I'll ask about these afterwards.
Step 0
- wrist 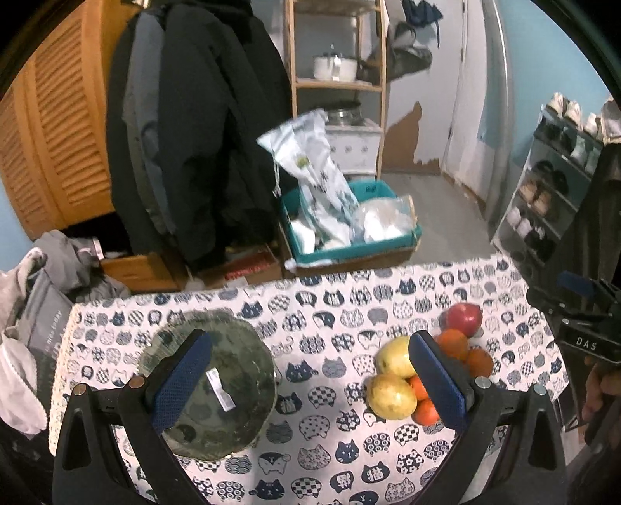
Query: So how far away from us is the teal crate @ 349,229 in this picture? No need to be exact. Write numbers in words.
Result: Sixty-two centimetres.
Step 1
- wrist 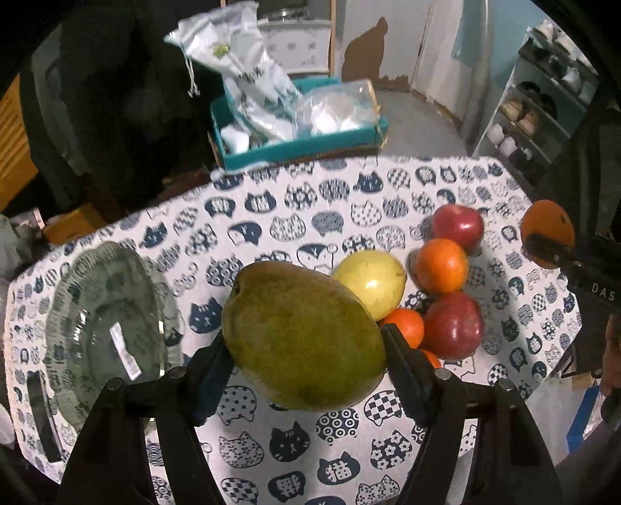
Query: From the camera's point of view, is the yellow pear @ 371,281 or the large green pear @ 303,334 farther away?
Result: The yellow pear.
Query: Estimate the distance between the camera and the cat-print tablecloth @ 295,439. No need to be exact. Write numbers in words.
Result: Seventeen centimetres.
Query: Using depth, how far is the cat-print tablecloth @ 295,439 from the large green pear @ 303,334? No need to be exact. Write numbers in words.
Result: Sixteen centimetres.
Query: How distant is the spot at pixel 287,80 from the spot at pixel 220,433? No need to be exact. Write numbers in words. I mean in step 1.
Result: Sixty-six centimetres.
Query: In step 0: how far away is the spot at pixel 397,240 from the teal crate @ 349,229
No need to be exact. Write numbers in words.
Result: Thirteen centimetres.
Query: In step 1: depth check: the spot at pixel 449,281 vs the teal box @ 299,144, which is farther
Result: The teal box @ 299,144.
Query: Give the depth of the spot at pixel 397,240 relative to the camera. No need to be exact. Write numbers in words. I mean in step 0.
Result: Fifty-eight centimetres.
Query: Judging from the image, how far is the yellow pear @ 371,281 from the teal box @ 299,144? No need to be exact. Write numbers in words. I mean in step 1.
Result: Thirty-one centimetres.
